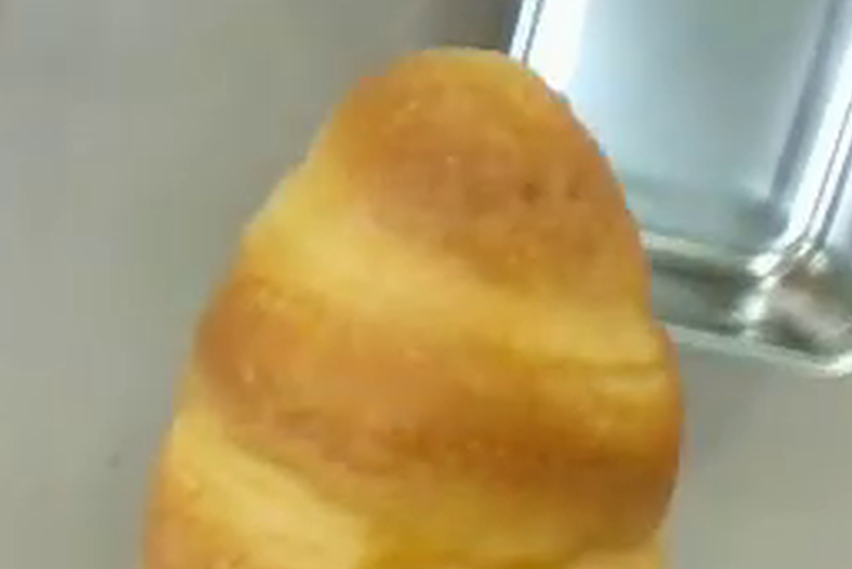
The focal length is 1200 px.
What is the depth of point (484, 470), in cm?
9.3
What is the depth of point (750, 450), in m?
0.36
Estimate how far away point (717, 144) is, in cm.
32.7
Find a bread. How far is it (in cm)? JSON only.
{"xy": [417, 464], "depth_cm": 9.3}
